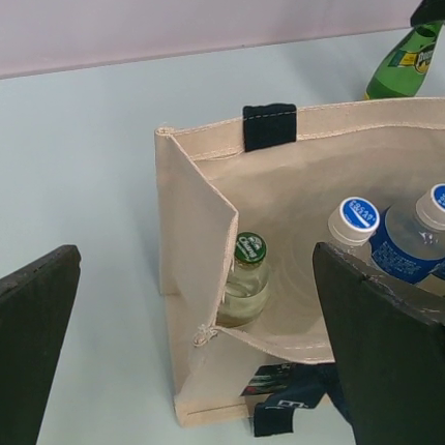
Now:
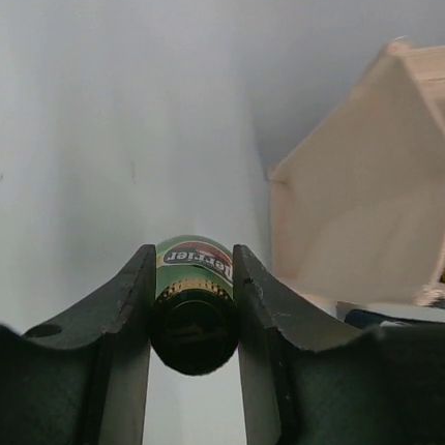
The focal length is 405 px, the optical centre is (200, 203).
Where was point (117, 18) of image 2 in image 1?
[13, 172]
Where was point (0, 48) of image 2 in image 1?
out of view
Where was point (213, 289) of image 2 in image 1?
on the gripper
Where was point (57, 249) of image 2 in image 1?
out of view
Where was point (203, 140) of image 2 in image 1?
[95, 265]
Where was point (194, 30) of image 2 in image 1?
[84, 172]
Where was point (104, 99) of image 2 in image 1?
out of view
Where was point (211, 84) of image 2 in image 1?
[101, 214]
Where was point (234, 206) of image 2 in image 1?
[129, 325]
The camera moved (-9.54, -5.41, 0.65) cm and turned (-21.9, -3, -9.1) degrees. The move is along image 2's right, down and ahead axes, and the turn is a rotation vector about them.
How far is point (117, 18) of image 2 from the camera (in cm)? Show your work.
In image 1: (13, 172)
Lens distortion: small
With the camera's turn undone = (13, 172) rotated by (21.9, 3, 9.1) degrees = (38, -26)
Disparity in x = 38 - 117 = -79 px
Pixels from centre = 38 - 200 = -162 px
Depth = (focal length · move right - pixels from centre · move ahead) / disparity = (405 · (-9.54) - (-162) · 0.65) / (-79) = (-3863.7 - (-105.3)) / (-79) = -3758.4 / (-79) = 47.6 cm
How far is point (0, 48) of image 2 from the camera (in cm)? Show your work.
In image 1: out of view, so can't triangulate
Estimated depth ≈ 45.3 cm
